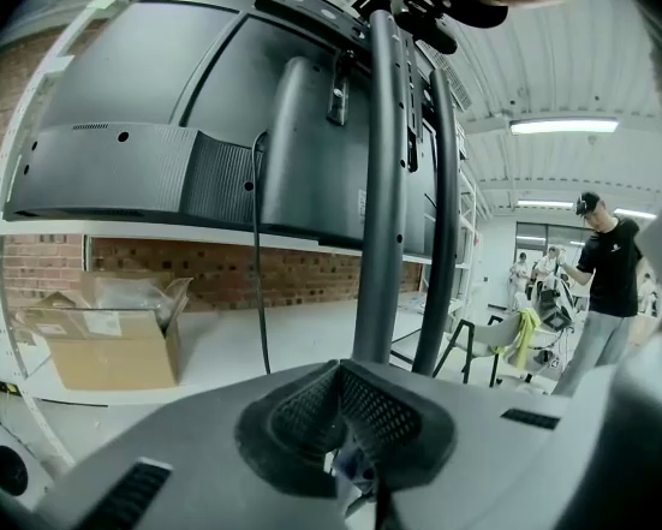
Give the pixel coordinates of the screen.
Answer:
[131,106]

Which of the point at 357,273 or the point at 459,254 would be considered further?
the point at 459,254

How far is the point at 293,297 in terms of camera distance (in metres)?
1.23

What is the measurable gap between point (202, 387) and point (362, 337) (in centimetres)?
46.2

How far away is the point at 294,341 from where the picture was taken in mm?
702

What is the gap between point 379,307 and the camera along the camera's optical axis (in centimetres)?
19.2

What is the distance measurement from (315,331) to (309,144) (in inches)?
30.71

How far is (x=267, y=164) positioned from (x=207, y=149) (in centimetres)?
7.4

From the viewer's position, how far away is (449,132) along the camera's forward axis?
29.8 cm

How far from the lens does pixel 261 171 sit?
8.15 inches

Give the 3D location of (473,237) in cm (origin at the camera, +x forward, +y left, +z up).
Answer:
(179.0, -167.3, 33.8)

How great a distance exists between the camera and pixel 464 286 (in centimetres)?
181.3

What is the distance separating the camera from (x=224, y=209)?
190 millimetres

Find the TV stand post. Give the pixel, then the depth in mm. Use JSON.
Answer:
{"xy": [377, 202], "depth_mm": 188}

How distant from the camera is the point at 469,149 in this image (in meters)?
2.06

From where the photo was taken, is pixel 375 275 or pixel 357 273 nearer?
pixel 375 275

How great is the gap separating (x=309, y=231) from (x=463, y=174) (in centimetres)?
186.1

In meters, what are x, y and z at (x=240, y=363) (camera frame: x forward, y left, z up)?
(0.494, 0.284, -0.307)

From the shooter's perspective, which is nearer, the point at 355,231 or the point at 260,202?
the point at 260,202
